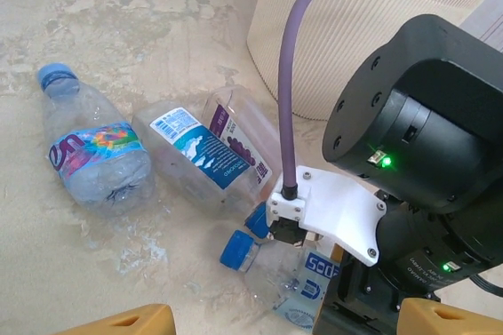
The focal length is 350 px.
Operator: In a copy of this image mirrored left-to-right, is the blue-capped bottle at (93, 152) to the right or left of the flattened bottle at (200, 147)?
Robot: right
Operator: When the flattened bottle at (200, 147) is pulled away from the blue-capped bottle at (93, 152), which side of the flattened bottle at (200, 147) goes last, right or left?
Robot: left
